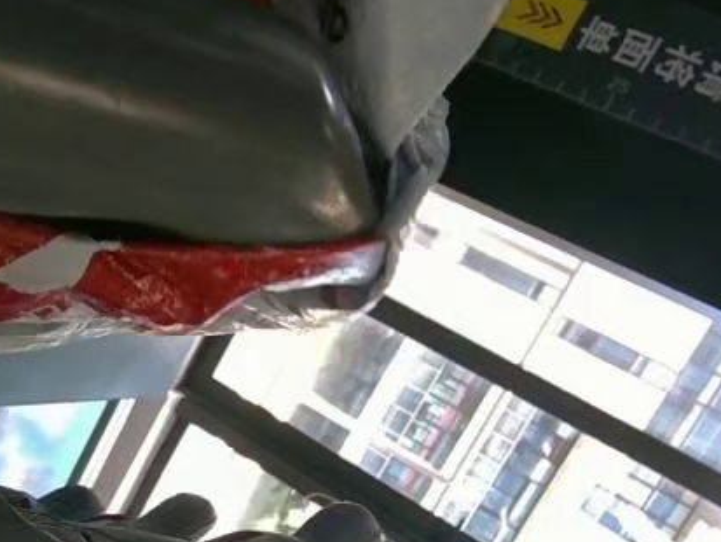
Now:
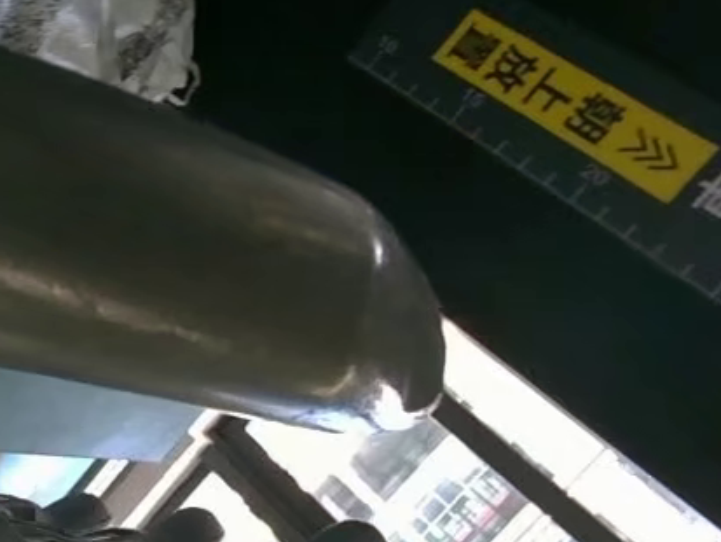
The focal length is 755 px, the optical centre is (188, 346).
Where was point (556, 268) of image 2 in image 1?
[489, 116]
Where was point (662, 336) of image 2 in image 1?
[574, 148]
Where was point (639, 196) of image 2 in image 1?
[539, 49]
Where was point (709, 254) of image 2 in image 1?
[596, 80]
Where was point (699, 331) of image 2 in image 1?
[599, 138]
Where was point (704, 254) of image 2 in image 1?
[593, 81]
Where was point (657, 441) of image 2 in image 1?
[585, 224]
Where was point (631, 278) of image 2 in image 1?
[544, 111]
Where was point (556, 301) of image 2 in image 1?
[493, 140]
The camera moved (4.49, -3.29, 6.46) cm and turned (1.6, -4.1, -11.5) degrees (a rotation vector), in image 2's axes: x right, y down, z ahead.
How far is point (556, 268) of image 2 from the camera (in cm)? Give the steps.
Same point in image 1: (489, 116)
Lens distortion: small
With the camera's turn undone = (489, 116) rotated by (-1.6, 4.1, 11.5) degrees = (590, 203)
Shift in y = 203 - 268 = -65 px
Pixels from centre = 203 - 346 = -143 px
Depth = (focal length × move down - pixels from centre × move ahead) / shift = (755 × (-3.29) - (-143) × 6.46) / (-65) = (-2483.95 - (-923.78)) / (-65) = -1560.17 / (-65) = 24.0 cm
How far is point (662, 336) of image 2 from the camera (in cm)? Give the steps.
Same point in image 1: (574, 148)
Lens distortion: small
With the camera's turn undone = (574, 148) rotated by (-1.6, 4.1, 11.5) degrees = (674, 252)
Shift in y = 252 - 336 = -84 px
Pixels from centre = 252 - 346 = -94 px
Depth = (focal length × move down - pixels from centre × move ahead) / shift = (755 × (-3.29) - (-94) × 6.46) / (-84) = (-2483.95 - (-607.24)) / (-84) = -1876.71 / (-84) = 22.3 cm
